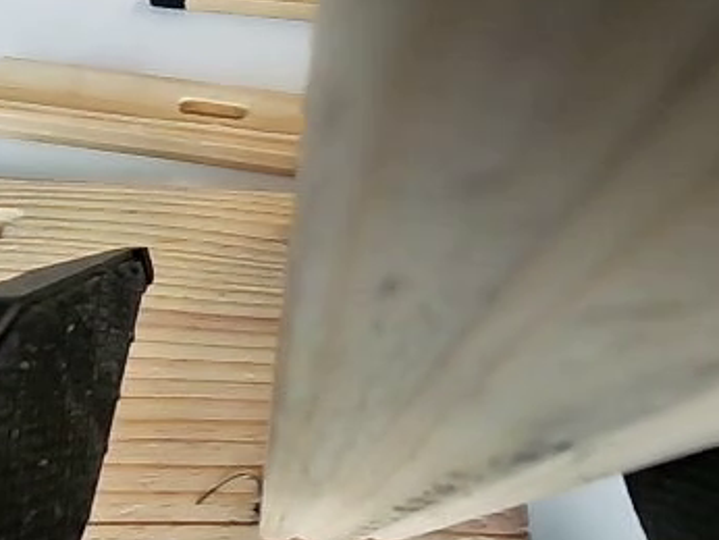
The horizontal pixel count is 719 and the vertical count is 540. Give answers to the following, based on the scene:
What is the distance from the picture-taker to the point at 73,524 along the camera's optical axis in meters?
0.076

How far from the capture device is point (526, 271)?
68 millimetres

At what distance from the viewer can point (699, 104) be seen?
0.053m

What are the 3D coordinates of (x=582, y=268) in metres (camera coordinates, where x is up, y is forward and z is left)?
(0.000, 0.065, -0.023)

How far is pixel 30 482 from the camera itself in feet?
0.218

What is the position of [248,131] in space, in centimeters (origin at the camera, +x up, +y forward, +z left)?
(5.9, 26.1, 4.7)

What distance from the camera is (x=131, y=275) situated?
90 millimetres

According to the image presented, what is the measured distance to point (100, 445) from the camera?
84mm

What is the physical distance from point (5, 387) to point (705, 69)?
0.070 meters

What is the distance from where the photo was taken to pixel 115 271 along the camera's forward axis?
0.085 meters

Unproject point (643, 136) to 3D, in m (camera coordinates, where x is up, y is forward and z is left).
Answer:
(0.012, 0.056, -0.025)

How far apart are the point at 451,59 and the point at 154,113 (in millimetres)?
233

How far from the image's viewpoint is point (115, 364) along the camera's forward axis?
87 millimetres

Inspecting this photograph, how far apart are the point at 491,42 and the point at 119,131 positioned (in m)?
0.239

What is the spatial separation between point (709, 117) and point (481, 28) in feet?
0.068

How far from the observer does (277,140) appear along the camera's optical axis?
259mm
